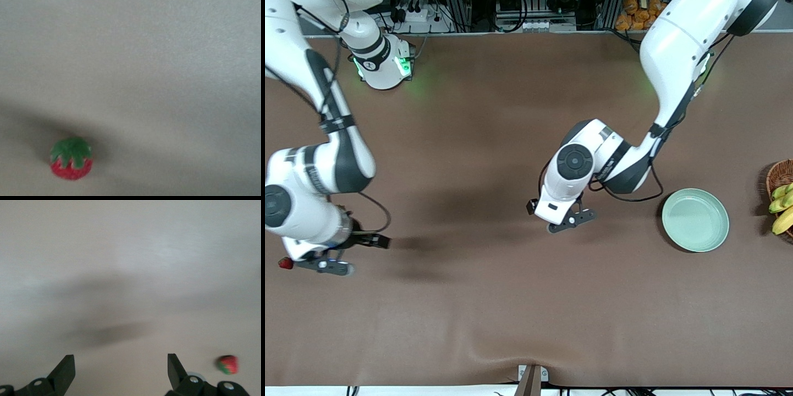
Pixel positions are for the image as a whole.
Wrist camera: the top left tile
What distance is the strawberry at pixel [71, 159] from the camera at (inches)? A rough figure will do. 8 inches
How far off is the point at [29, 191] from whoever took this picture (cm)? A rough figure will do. 23 centimetres
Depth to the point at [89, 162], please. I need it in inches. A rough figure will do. 8 inches
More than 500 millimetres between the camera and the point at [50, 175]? no
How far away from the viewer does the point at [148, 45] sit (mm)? 212 millimetres
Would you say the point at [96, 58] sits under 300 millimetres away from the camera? yes
